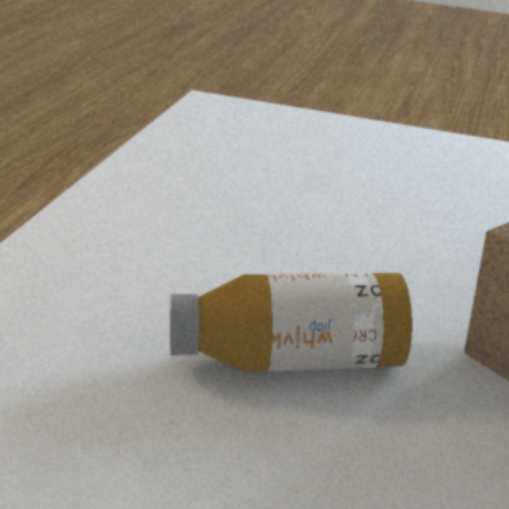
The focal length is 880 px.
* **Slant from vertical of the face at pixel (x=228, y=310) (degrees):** 45
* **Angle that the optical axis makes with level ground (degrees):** 29
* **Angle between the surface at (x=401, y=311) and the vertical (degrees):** 42
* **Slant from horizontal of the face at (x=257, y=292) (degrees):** 19
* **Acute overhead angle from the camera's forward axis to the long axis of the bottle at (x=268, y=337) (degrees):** 82
